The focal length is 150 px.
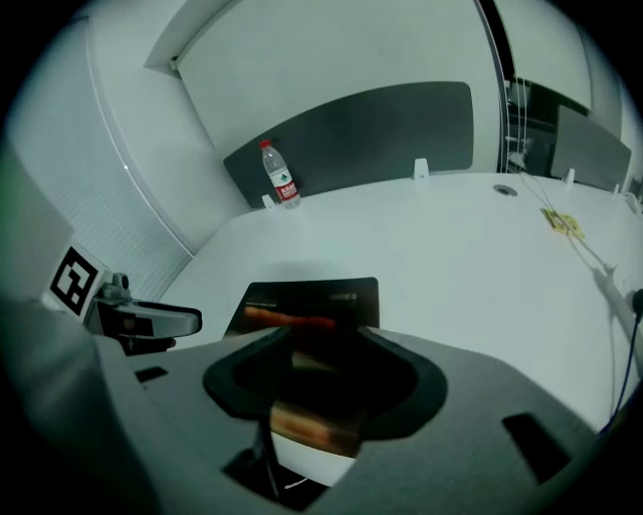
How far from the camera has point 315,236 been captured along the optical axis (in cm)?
33.0

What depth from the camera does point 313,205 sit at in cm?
45.2

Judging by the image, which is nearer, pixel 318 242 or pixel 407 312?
pixel 407 312

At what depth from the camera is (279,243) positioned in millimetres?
363

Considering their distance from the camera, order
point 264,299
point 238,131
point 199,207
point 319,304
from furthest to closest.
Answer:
point 199,207 → point 238,131 → point 264,299 → point 319,304

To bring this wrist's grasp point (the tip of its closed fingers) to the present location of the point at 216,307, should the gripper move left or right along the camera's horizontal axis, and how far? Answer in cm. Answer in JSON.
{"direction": "left", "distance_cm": 22.4}

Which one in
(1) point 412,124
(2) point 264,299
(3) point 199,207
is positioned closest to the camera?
(2) point 264,299

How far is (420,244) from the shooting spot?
216 millimetres

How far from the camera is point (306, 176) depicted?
46.5 centimetres

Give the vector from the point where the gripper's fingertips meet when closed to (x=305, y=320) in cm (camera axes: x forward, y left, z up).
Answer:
(8.6, 1.6, -3.9)

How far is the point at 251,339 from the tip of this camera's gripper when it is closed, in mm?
46

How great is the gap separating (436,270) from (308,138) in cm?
44.5

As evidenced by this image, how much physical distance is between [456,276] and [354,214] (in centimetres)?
24.0

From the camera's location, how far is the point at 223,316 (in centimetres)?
25.3

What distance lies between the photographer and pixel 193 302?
32.4 centimetres

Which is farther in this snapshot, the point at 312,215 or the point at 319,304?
the point at 312,215

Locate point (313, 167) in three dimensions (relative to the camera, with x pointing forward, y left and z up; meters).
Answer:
(0.436, 0.027, 0.266)

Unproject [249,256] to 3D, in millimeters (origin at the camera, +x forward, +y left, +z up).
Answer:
(372, 191, -12)

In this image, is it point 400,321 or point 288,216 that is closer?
point 400,321

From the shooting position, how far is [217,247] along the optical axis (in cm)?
51.3

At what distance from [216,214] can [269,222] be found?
0.444 metres

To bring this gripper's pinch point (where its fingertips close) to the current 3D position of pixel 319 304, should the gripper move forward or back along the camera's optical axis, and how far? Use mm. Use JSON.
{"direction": "forward", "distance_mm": 98}

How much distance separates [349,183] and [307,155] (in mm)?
154

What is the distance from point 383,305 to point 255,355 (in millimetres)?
155

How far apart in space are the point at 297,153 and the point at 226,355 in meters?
0.501

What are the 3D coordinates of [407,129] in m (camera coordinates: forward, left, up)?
(0.289, -0.214, 0.311)

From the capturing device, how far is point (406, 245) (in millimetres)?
225
